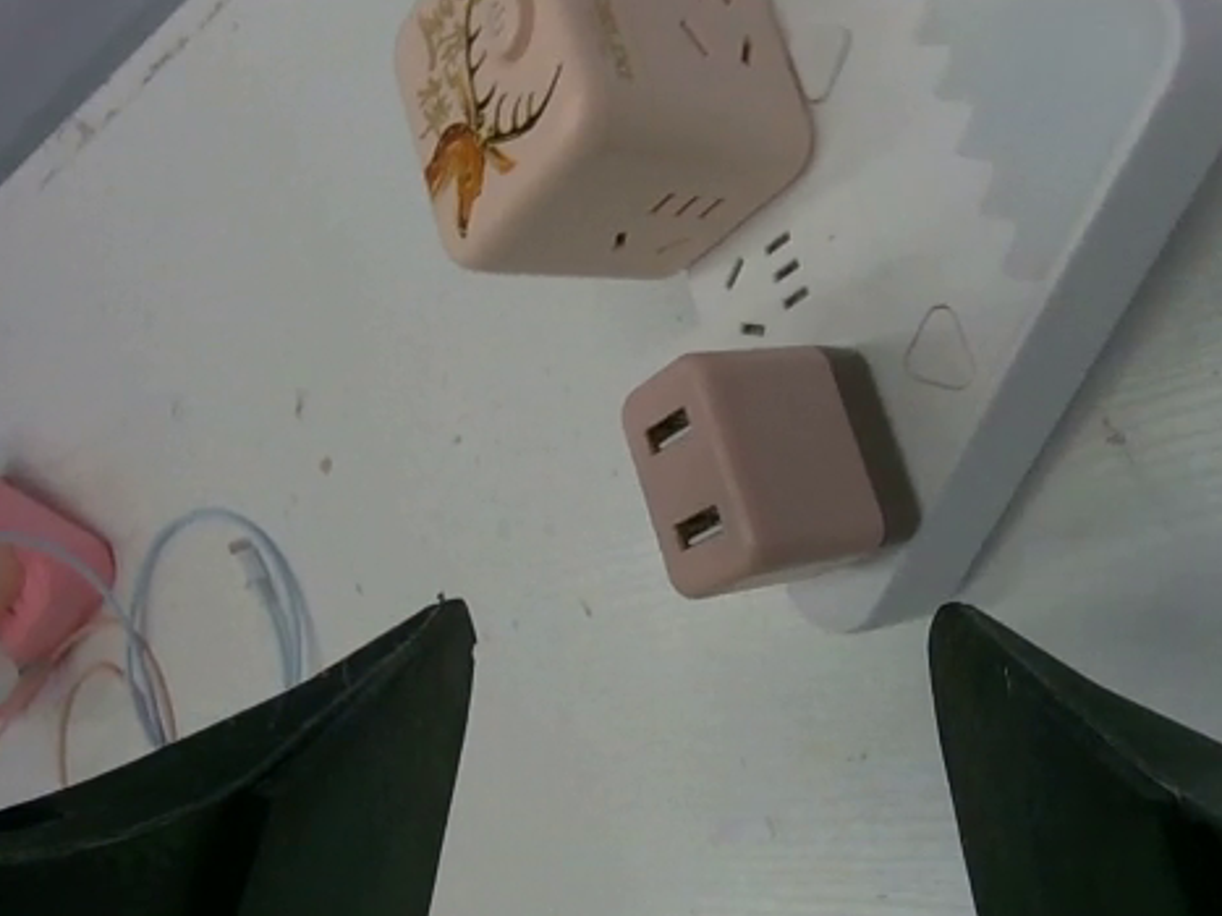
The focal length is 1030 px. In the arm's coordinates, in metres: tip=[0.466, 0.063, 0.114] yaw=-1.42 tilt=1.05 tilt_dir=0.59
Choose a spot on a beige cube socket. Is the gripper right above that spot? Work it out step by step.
Beige cube socket: pixel (603, 98)
Going straight down, the gripper lands at: (904, 604)
Offset right in the picture: about -0.022 m
Offset up in the picture: about 0.084 m
Picture right, in the arm's axes = (cos(yaw), sin(yaw)) = (cos(-1.42), sin(-1.42)) = (0.150, -0.989)
Picture up, in the arm's axes = (-sin(yaw), cos(yaw)) = (0.989, 0.150)
Move = offset right * picture right + offset up * picture up = -0.022 * (0.150, -0.989) + 0.084 * (0.989, 0.150) = (0.080, 0.034) m
Target = tip + move = (0.466, 0.063) + (0.080, 0.034) = (0.546, 0.097) m
Distance to move = sqrt(0.080^2 + 0.034^2) = 0.087 m
Lined up (within 0.02 m)? 0.087 >= 0.02, so no
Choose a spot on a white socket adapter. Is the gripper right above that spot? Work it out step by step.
White socket adapter: pixel (1021, 129)
Going straight down, the gripper lands at: (904, 604)
Offset right in the picture: about 0.029 m
Offset up in the picture: about 0.084 m
Picture right, in the arm's axes = (cos(yaw), sin(yaw)) = (cos(-1.42), sin(-1.42)) = (0.150, -0.989)
Picture up, in the arm's axes = (-sin(yaw), cos(yaw)) = (0.989, 0.150)
Move = offset right * picture right + offset up * picture up = 0.029 * (0.150, -0.989) + 0.084 * (0.989, 0.150) = (0.087, -0.016) m
Target = tip + move = (0.466, 0.063) + (0.087, -0.016) = (0.553, 0.047) m
Distance to move = sqrt(0.087^2 + (-0.016)^2) = 0.088 m
Lined up (within 0.02 m)? 0.088 >= 0.02, so no
